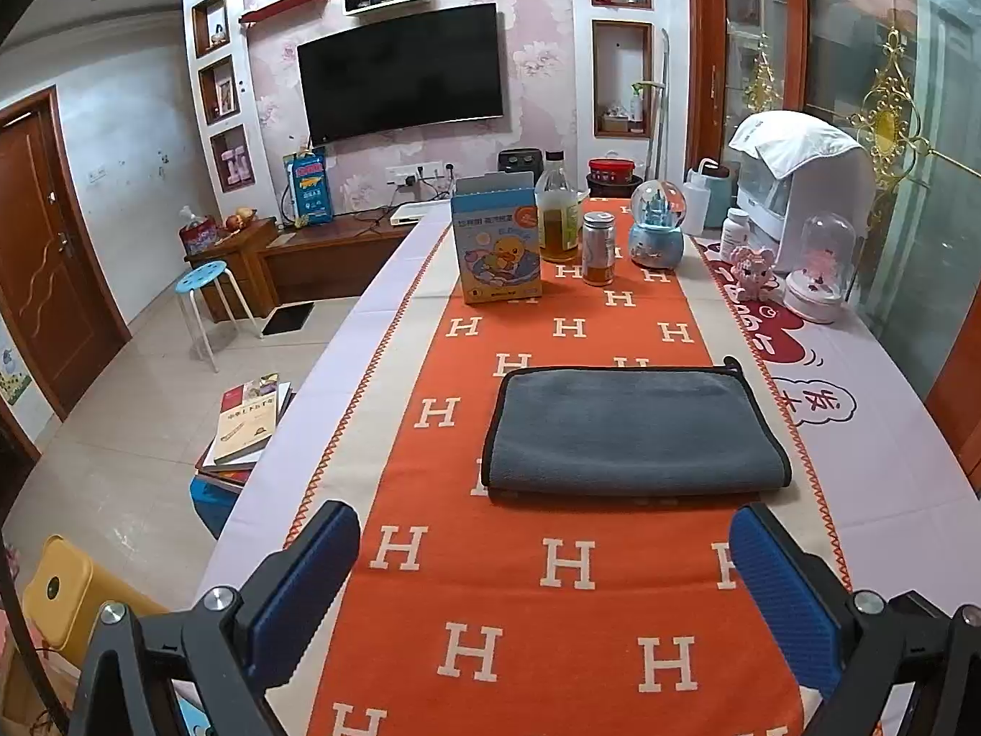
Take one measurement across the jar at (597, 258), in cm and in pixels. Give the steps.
Actual size ≈ 12.2 cm
Edge pixels: (597, 286), (599, 211)
Size in pixels = sqrt((599 - 597)^2 + (286 - 211)^2) = 75 px
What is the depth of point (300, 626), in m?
0.07
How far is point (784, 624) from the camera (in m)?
0.07
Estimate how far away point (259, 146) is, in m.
1.98
